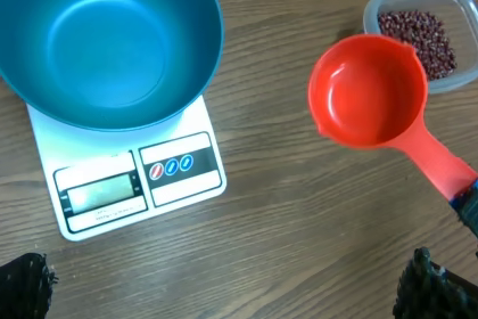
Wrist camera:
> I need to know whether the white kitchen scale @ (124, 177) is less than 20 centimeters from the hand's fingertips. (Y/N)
N
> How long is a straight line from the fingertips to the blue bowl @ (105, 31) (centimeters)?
~29.3 centimeters
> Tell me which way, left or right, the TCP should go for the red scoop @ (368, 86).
right
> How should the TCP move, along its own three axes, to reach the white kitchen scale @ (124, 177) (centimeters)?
9.4 centimeters left, then 9.8 centimeters down, then 21.0 centimeters forward
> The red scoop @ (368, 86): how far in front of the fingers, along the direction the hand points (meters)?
~0.147 meters
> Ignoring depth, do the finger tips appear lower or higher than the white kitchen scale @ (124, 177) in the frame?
lower
